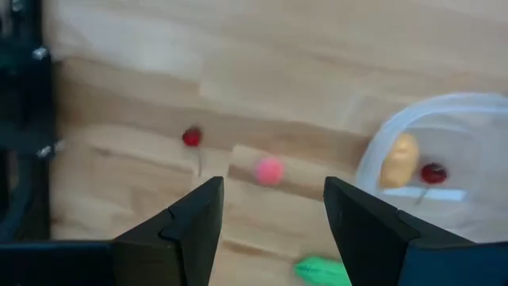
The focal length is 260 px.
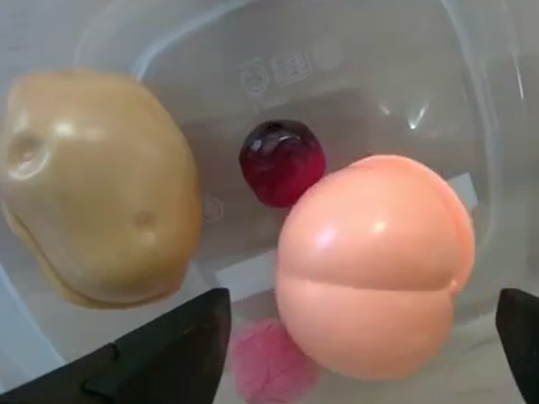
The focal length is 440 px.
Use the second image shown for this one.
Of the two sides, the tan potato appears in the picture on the left.
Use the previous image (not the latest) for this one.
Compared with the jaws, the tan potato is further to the right in the image.
